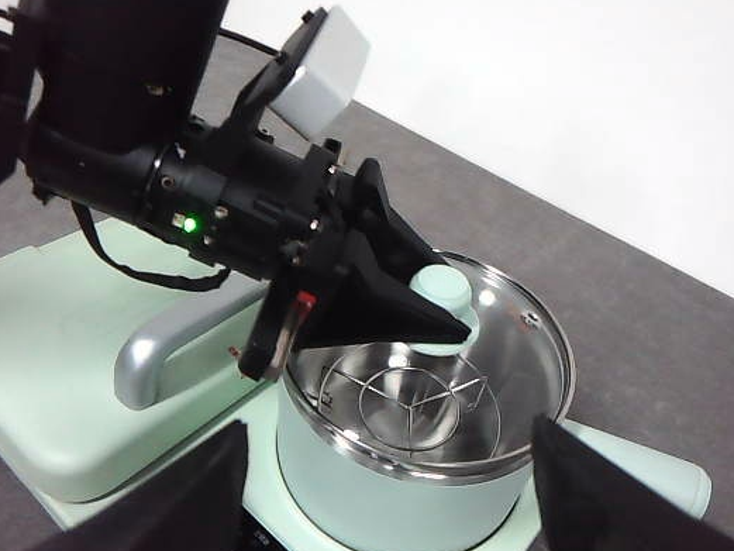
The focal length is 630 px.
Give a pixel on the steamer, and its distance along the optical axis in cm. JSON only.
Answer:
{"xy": [378, 492], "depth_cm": 29.7}

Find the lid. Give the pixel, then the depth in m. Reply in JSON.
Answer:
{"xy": [543, 320], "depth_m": 0.357}

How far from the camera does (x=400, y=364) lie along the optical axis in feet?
1.29

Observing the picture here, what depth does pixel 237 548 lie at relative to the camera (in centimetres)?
32.9

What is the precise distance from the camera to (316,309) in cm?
26.9

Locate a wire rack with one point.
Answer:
(412, 400)

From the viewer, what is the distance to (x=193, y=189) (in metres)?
0.25

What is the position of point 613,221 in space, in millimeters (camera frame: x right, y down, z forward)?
(272, -59, 694)

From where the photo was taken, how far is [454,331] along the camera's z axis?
0.30m

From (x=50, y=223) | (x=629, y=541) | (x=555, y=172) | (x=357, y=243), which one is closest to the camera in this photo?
(x=629, y=541)

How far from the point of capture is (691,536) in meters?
0.08

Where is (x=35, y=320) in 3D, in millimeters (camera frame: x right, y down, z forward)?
(-198, 27, 388)

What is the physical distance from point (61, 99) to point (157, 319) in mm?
142

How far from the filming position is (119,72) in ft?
0.75

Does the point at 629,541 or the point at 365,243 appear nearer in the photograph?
the point at 629,541

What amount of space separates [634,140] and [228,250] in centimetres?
51.8

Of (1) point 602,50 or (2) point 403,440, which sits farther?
(1) point 602,50

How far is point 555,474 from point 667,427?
456 millimetres

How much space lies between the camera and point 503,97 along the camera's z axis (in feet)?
2.37

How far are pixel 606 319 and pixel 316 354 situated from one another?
0.33 m
